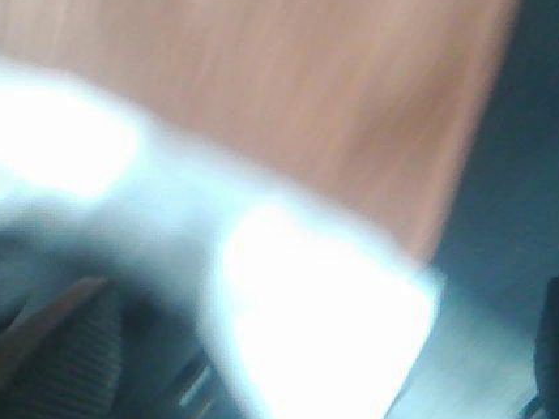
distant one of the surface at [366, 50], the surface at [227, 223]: The surface at [227, 223].
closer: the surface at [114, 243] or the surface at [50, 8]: The surface at [50, 8].
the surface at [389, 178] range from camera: 21.4 centimeters.
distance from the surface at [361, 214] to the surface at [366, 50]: 6.1 centimeters.
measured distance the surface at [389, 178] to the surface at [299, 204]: 3.7 centimeters.
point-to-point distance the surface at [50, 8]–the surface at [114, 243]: 10.1 centimeters.
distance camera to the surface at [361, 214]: 22.7 centimeters.
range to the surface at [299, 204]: 23.4 centimeters.
